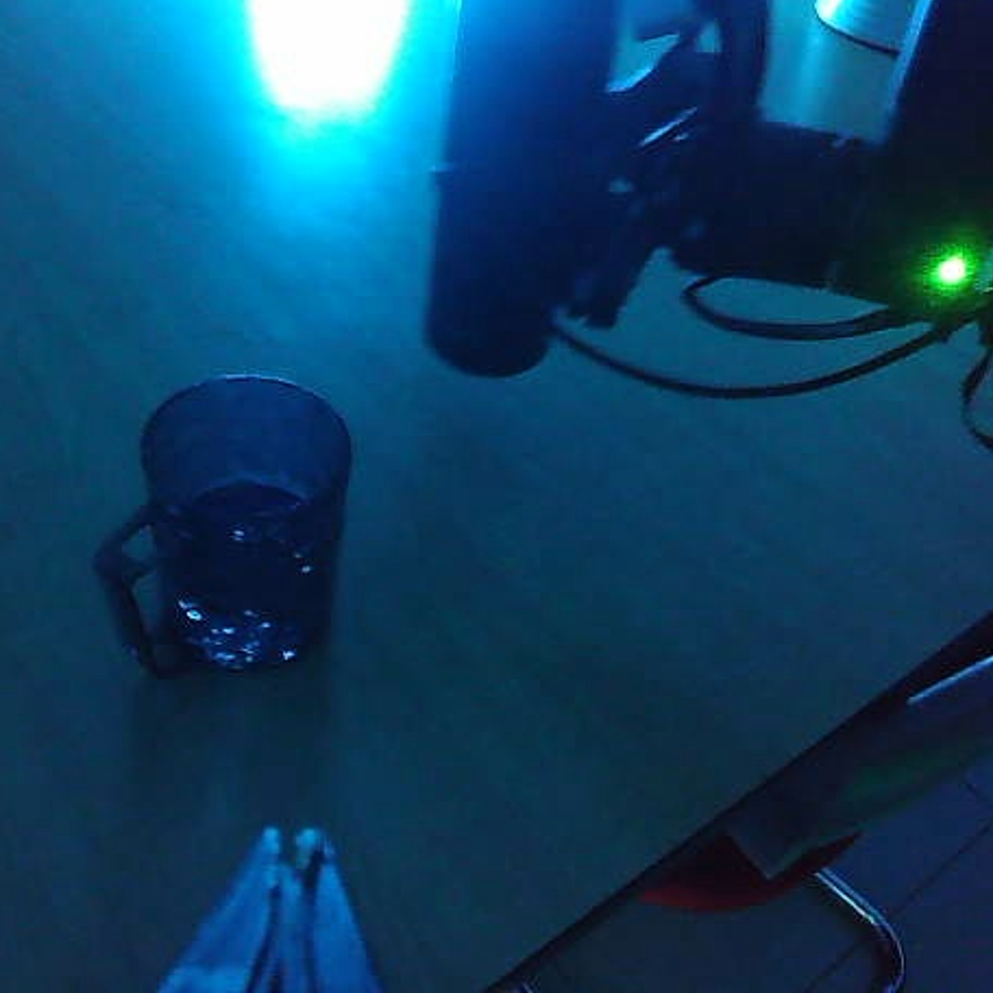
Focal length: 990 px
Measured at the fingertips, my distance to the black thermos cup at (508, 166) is 12 in.
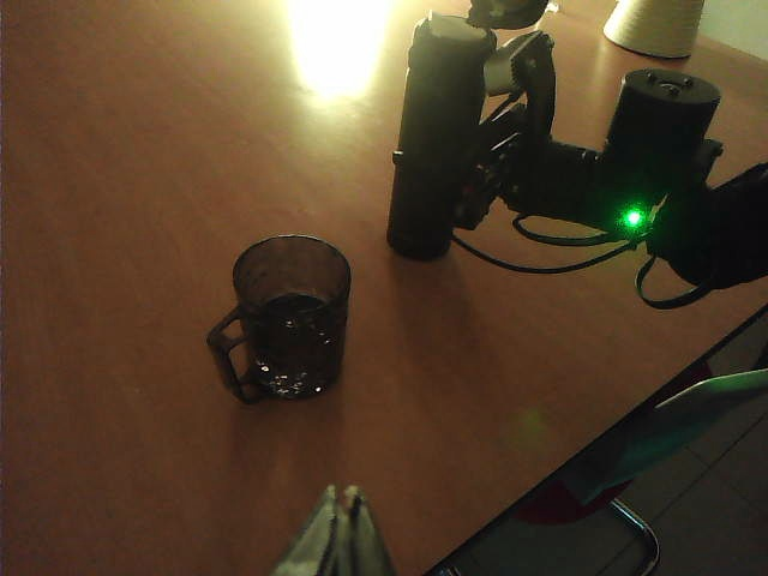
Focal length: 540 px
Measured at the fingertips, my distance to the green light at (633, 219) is 14 in.
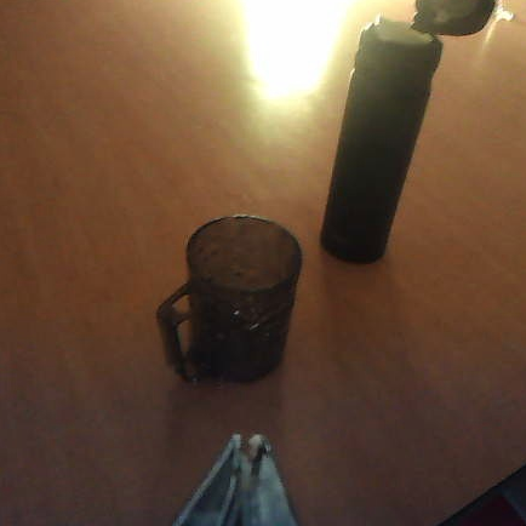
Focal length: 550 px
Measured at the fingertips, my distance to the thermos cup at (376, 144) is 15 in.
